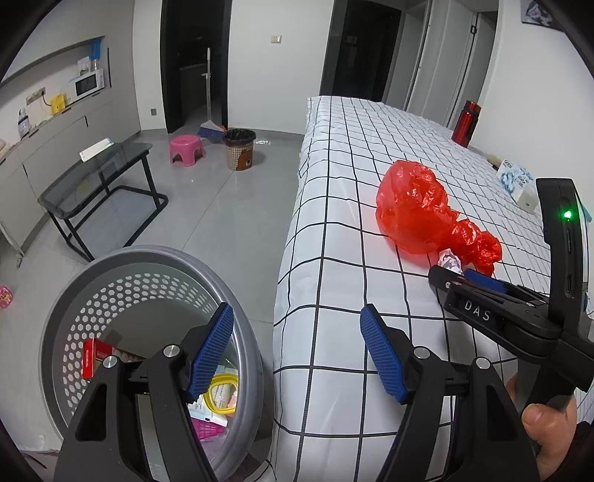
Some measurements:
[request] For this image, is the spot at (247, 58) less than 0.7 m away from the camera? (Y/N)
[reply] N
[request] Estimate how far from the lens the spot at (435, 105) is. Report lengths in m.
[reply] 1.48 m
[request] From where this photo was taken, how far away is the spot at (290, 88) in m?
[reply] 1.78 m
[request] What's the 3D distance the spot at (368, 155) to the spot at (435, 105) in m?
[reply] 1.95 m
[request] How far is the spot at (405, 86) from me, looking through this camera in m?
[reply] 2.24 m
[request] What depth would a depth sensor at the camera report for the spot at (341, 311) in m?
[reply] 0.17 m
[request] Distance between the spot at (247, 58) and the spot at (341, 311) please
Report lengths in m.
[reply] 2.34 m
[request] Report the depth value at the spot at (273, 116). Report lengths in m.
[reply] 2.04 m
